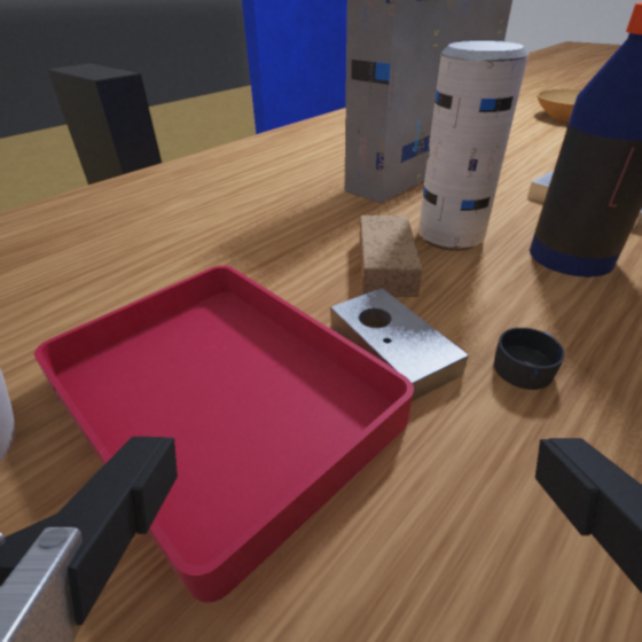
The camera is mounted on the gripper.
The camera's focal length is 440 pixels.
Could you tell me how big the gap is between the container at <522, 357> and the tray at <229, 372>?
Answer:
5.8 cm
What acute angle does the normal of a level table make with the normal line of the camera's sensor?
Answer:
52 degrees
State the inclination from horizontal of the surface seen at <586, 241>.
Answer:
90 degrees
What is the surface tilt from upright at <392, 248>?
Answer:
90 degrees
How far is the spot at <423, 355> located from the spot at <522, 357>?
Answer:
5.9 cm
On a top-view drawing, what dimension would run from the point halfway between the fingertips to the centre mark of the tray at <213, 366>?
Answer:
10.5 cm
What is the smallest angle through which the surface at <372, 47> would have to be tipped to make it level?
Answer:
90 degrees
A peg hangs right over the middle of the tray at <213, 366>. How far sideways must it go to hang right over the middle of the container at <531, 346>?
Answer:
16.3 cm
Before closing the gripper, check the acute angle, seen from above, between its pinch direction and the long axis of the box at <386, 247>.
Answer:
88 degrees
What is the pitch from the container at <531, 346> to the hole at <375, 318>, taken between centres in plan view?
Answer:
8.4 cm
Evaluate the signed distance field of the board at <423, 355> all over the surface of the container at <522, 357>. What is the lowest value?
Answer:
1.8 cm
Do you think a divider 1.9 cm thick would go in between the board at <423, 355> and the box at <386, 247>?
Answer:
no
